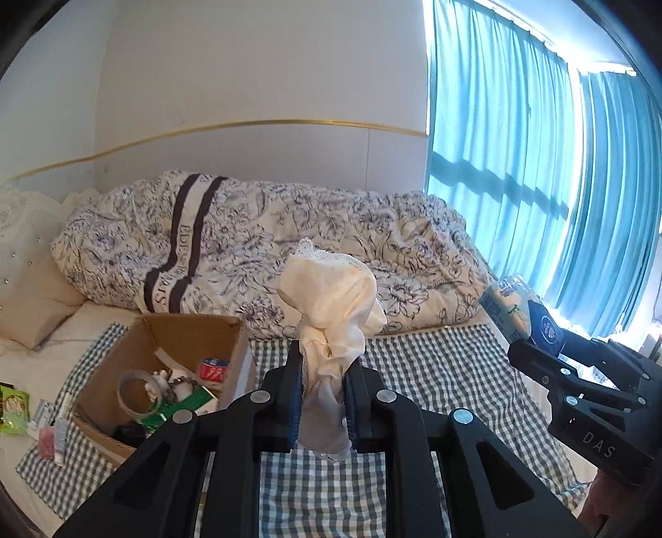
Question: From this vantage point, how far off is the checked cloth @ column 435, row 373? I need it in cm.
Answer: 47.5 centimeters.

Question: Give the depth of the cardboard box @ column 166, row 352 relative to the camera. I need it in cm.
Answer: 44.5 centimeters.

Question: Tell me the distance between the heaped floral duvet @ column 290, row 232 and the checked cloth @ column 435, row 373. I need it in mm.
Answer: 584 millimeters.

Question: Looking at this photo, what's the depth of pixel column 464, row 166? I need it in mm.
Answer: 1251 millimeters.

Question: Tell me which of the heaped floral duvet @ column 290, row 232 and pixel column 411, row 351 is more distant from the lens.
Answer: The heaped floral duvet @ column 290, row 232.

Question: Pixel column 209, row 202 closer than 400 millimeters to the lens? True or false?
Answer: False.

